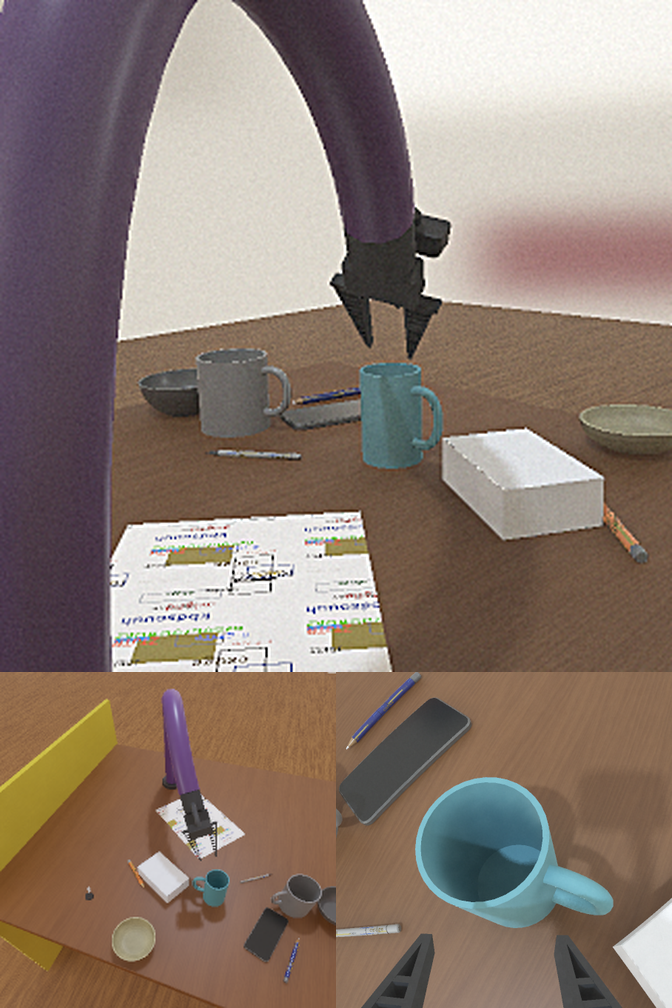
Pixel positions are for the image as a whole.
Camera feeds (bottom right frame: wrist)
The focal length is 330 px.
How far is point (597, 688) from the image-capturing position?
0.291 metres

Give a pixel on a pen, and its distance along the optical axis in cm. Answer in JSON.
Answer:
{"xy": [356, 931], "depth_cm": 25.0}

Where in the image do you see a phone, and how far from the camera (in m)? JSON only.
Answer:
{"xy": [402, 759], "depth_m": 0.302}

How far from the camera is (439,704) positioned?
0.318 m

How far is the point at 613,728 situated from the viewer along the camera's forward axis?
0.890 ft

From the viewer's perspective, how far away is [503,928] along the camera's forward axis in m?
0.233

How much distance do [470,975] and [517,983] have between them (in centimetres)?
3.5

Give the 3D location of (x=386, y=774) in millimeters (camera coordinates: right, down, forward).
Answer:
(-114, -64, 300)

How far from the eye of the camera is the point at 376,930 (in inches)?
9.71

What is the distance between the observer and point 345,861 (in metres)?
0.286

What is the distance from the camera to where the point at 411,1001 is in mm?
72

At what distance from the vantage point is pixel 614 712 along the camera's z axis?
0.908 ft

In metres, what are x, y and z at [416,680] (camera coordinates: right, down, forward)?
(-0.104, -0.191, 0.348)

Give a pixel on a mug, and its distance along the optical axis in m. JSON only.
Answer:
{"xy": [498, 855], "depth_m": 0.250}
